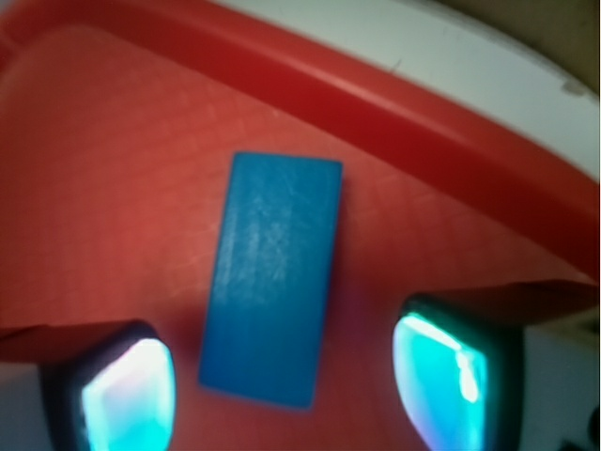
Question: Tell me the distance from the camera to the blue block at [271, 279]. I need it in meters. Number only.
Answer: 0.09

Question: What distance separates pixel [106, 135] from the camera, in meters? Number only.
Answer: 0.11

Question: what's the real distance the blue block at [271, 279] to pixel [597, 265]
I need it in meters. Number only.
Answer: 0.10

